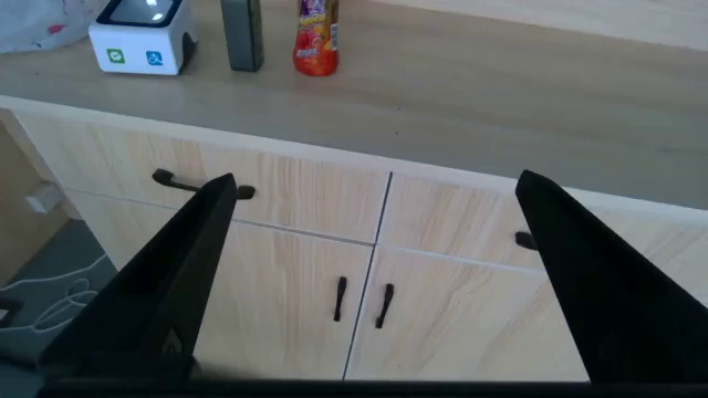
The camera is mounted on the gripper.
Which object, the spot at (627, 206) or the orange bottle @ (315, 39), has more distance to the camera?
The orange bottle @ (315, 39)
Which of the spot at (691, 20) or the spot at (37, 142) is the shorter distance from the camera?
The spot at (37, 142)
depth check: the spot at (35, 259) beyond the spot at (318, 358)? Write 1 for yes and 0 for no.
1
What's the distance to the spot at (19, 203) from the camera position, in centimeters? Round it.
122 cm
